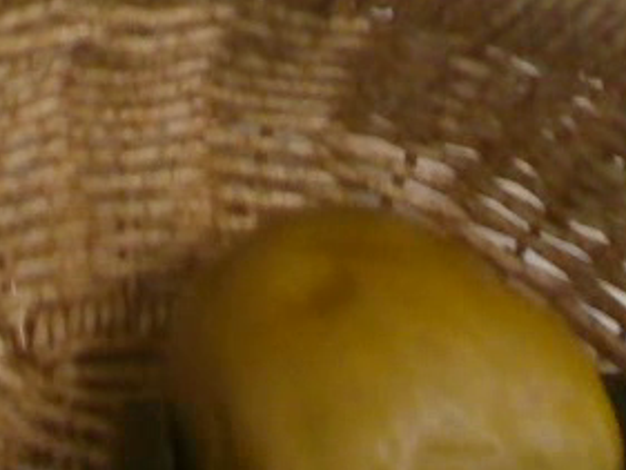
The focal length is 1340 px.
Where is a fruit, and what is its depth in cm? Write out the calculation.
Position in the image: (393, 426)
Edge pixels: (126, 444), (618, 426)
Apparent span = √((618 - 126)² + (444 - 426)²) = 492 px
Real span ≈ 5.8 cm
Distance from the camera = focal length × real span / apparent span = 1340 × 5.8 / 492 = 15.8 cm
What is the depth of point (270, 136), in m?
0.215
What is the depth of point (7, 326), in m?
0.217
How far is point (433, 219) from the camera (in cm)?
22.0
